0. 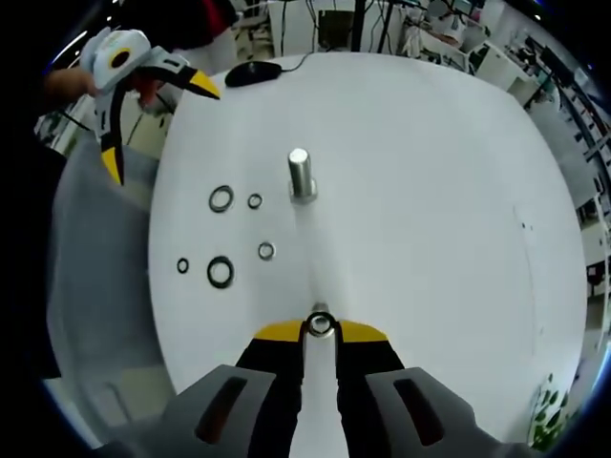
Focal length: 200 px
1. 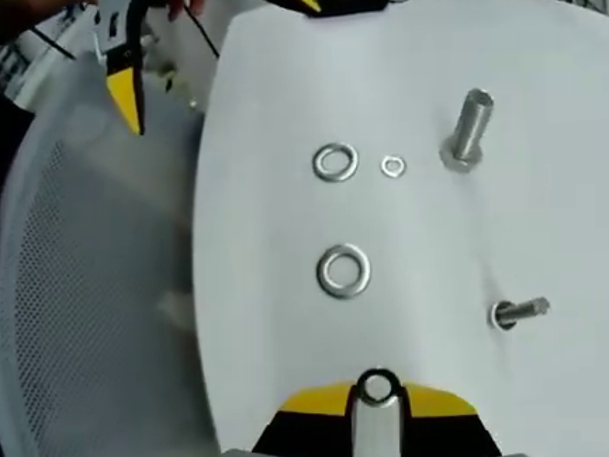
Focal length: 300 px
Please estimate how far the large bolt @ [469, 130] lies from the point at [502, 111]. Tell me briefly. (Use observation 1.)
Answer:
Estimated: 9.7 cm.
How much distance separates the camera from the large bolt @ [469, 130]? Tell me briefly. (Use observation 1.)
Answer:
Maybe 16.5 cm.
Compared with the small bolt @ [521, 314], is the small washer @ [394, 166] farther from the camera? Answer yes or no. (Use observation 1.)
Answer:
yes
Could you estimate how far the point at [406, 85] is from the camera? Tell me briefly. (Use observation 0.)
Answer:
About 28.7 cm.
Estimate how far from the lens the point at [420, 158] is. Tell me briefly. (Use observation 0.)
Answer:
23.5 cm from the camera.
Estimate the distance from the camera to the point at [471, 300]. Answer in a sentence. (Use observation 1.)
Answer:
It's roughly 16.7 cm from the lens.
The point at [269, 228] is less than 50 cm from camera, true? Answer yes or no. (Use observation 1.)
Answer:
yes
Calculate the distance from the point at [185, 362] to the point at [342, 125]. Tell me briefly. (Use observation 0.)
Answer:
roughly 36.7 cm
